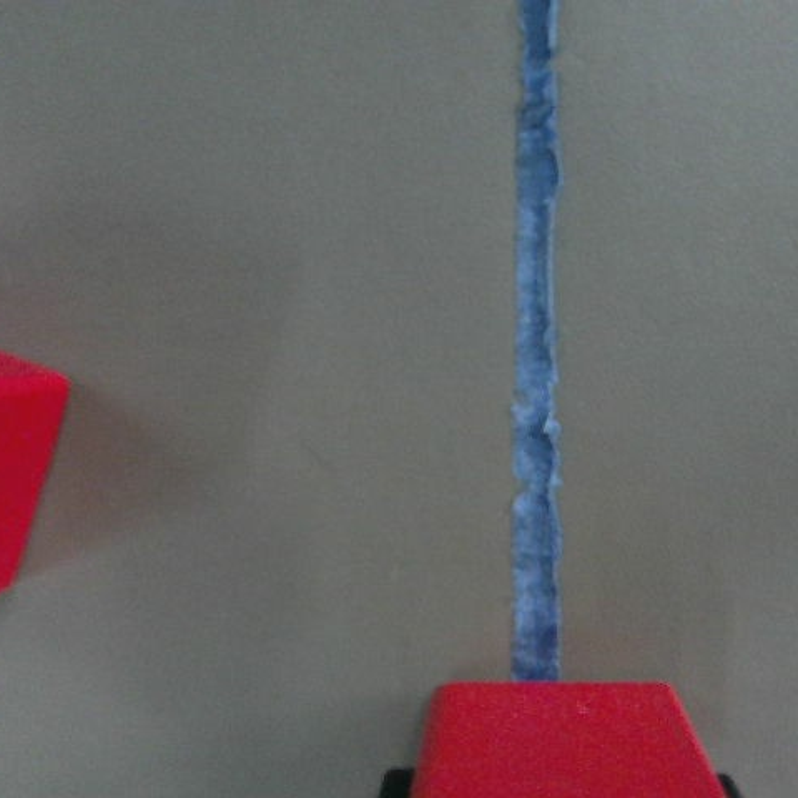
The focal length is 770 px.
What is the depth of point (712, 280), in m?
0.155
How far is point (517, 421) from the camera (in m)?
0.159
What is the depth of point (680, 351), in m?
0.156
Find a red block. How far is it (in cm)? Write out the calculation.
Position in the image: (519, 738)
Endpoints: (424, 740), (697, 740)
Apparent size = 697 - 424 = 273 px
Physical size ≈ 4.7 cm
Depth = focal length × physical size / apparent size = 770 × 4.7 / 273 = 13.3 cm
